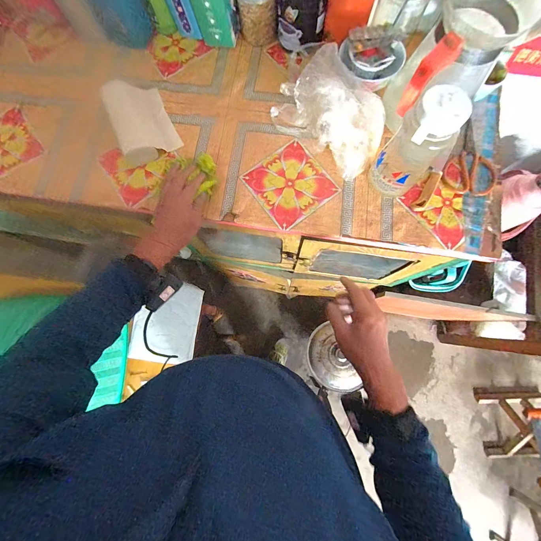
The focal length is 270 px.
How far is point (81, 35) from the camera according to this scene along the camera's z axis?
0.618 m

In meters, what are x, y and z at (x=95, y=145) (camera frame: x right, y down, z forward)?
(-0.374, -0.267, 0.576)

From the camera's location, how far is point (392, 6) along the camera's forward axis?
0.525 m

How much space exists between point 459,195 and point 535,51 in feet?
1.369

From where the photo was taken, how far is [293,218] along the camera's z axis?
1.761 feet

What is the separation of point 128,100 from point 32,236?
940mm

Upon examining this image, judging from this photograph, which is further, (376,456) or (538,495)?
(538,495)

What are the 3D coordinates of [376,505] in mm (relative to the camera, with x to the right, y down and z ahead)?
(149, 332, 380)

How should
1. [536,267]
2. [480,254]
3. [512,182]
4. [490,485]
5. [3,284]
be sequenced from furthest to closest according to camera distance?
[490,485]
[3,284]
[536,267]
[512,182]
[480,254]

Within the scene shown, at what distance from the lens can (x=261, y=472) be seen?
0.426m

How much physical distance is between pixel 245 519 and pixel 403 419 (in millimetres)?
276

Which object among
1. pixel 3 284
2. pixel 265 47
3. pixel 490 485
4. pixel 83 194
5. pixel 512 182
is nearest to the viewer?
pixel 83 194

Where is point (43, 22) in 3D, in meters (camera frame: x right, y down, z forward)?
(-0.523, -0.571, 0.620)

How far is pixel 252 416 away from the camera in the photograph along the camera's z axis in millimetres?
442

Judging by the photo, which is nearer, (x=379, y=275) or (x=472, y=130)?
(x=472, y=130)

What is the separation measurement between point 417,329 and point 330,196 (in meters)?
1.161

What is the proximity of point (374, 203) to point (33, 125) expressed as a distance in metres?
0.757

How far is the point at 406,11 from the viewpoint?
532mm

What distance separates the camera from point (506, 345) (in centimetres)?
106.9

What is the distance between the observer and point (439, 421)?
129.9 centimetres

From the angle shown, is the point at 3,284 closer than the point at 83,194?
No

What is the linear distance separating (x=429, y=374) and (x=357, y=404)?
118.6 centimetres

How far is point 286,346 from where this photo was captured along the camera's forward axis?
1.385m
